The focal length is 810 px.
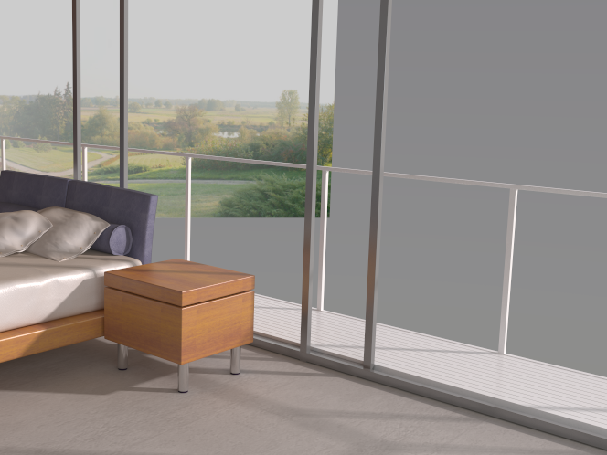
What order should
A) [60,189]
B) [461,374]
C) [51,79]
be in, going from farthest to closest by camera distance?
[51,79], [60,189], [461,374]

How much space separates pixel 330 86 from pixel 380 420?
73.0 ft

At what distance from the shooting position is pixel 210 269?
4623 millimetres

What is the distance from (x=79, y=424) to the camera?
12.4 feet

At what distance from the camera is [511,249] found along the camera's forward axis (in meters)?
4.78

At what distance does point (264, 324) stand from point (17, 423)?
1914 millimetres

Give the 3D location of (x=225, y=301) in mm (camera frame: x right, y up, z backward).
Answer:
(-421, -400, -4340)

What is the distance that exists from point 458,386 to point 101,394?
1867mm

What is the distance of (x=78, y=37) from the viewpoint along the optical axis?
5.84 m

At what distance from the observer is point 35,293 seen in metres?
4.21

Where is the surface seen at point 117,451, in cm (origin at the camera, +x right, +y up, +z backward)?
(-81, -98, -351)

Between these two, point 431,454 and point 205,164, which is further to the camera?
point 205,164

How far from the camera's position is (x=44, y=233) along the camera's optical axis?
4.90 metres

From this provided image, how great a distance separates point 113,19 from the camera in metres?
23.8

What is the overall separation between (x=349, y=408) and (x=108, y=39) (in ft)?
71.1

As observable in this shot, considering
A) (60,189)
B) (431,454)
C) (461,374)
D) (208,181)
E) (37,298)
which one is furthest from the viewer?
(208,181)

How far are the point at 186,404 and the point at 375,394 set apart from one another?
3.32 feet

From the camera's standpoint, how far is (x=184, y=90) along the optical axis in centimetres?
2461

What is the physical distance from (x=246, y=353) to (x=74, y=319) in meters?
1.09

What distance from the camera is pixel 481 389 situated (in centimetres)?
429

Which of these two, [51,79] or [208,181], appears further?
[208,181]

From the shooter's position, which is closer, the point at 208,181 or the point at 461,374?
the point at 461,374

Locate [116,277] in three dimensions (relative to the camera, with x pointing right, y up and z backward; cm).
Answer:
(-102, -27, -438)
